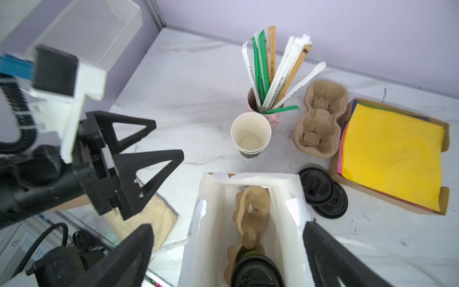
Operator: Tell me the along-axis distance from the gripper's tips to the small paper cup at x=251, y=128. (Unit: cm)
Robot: 32.1
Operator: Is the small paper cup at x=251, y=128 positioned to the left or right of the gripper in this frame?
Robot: right
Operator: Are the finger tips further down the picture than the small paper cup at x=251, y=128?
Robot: yes
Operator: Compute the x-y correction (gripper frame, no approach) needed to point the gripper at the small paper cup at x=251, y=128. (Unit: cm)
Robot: right by 6.0 / down by 7.1
